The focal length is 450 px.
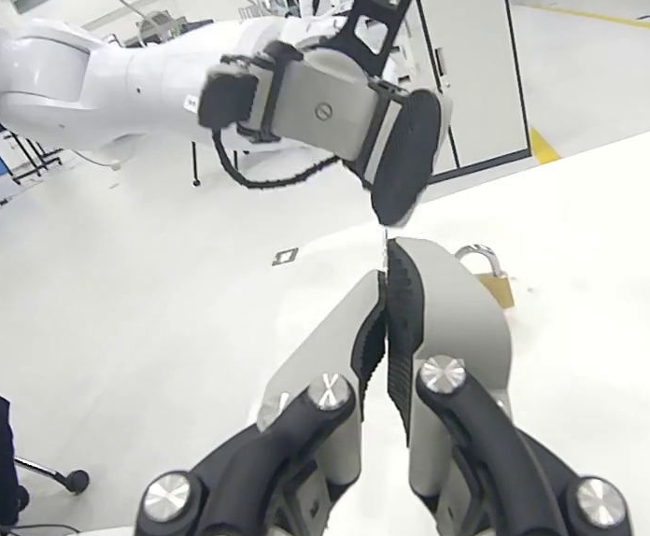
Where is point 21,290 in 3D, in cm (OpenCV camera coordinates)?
(-224.5, 16.9, 349.2)

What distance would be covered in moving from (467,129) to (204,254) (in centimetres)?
159.3

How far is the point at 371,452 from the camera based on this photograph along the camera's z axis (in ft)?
0.990

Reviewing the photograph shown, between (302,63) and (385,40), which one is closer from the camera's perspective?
(302,63)

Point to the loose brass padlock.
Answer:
[495,287]

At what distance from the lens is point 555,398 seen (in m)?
0.269

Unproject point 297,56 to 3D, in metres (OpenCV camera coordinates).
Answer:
(-0.012, -0.107, 0.226)

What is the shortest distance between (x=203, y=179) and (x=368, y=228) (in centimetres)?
380.4

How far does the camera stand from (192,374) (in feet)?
5.590

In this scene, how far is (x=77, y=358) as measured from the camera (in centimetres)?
221.5

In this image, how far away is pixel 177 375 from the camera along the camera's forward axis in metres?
1.739

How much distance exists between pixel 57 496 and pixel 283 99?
1.680m

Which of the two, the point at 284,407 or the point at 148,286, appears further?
the point at 148,286

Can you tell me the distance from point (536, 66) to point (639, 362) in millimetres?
4009

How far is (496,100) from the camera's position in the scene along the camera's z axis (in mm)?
1990

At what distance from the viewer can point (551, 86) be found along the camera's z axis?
9.905 feet

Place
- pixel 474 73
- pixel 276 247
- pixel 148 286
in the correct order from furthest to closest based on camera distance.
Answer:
1. pixel 148 286
2. pixel 276 247
3. pixel 474 73

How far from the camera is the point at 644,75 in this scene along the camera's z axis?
2.542 m
